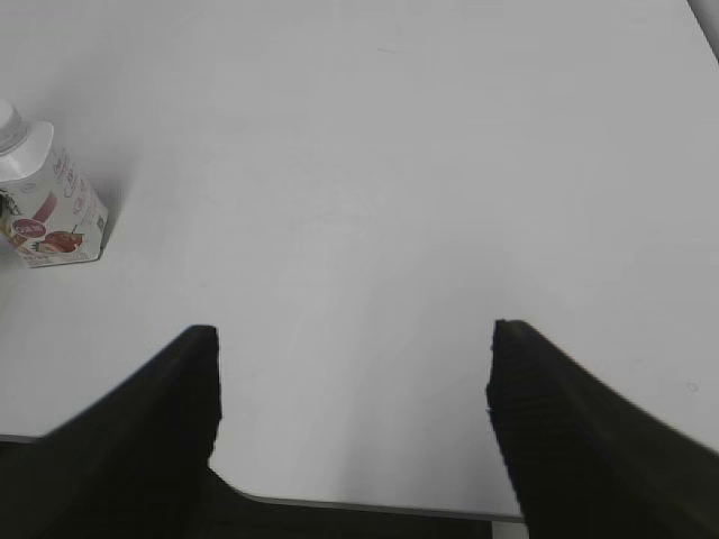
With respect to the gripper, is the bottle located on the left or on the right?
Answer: My answer: left.
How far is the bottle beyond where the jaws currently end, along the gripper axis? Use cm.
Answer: About 26.4 centimetres along the axis.
